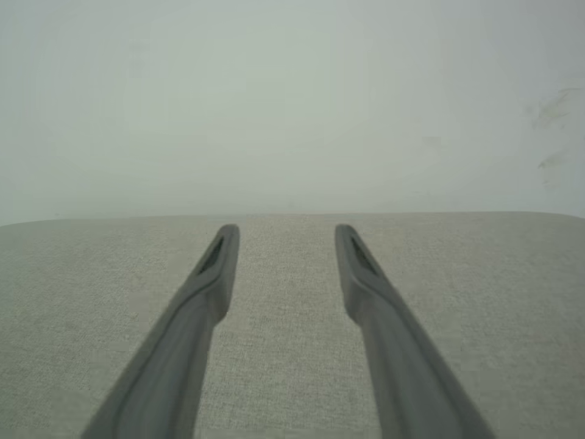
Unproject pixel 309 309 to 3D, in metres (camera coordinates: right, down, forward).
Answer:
(0.015, 0.081, 0.271)

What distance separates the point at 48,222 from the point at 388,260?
623mm

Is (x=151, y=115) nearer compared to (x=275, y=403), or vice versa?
(x=275, y=403)

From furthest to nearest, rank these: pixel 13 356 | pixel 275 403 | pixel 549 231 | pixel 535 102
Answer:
pixel 535 102, pixel 549 231, pixel 13 356, pixel 275 403

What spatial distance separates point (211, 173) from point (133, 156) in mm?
182

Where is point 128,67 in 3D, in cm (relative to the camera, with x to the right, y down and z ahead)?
(-31.7, -29.4, 55.5)

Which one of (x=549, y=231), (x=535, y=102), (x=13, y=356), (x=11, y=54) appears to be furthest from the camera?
(x=11, y=54)

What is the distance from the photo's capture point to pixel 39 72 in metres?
0.585

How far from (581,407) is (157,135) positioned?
697 millimetres

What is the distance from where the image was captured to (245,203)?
650mm

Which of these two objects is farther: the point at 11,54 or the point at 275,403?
the point at 11,54

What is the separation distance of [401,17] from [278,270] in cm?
43.9

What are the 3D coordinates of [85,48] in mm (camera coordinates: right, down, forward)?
(-403, -333, 550)

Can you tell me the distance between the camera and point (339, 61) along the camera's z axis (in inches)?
19.80

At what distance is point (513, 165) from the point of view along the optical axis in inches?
21.09

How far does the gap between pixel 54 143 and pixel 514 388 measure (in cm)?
88.4

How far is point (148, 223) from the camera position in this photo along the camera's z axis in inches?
19.07

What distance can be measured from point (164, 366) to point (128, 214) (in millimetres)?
752

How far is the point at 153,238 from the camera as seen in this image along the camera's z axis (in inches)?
16.66

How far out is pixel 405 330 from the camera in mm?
69

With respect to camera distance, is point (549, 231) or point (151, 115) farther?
point (151, 115)

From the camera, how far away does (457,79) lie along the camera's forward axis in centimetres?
48.9

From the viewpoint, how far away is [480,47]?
46.4cm
